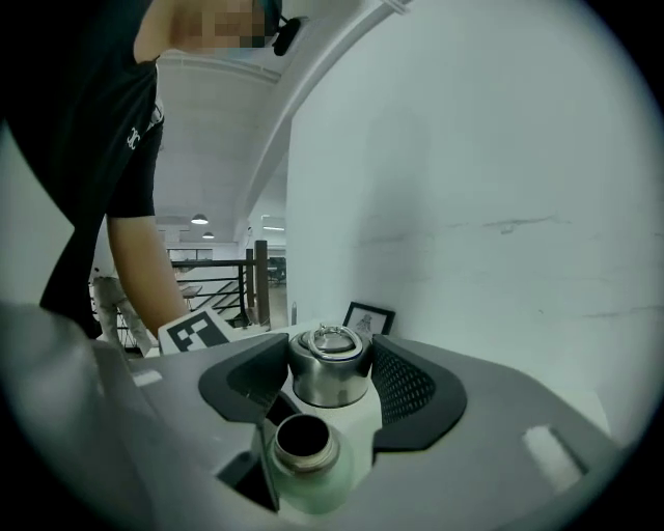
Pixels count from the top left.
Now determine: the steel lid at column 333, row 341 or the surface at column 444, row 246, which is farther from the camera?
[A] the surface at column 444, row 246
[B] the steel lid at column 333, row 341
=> [A]
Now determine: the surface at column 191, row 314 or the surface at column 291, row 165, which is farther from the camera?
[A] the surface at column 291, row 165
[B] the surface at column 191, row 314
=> [A]
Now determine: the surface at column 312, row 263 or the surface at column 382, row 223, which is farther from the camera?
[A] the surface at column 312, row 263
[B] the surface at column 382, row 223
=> [A]
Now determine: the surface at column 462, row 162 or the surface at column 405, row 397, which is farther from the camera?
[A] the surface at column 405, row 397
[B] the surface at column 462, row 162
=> [B]
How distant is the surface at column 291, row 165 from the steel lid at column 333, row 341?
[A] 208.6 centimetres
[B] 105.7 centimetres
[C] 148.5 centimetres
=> [B]
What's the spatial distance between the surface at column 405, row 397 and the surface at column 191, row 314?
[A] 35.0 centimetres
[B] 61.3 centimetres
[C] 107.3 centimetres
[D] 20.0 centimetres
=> [D]
